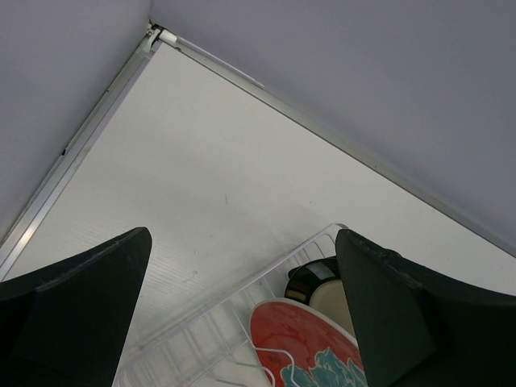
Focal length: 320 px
Q: In the photo, does the red plate at column 323, row 350 appear to the left of the hand? Reply YES or NO.
A: NO
Q: If I'm looking through this camera, how far away is the red plate at column 323, row 350?
A: 0.311 m
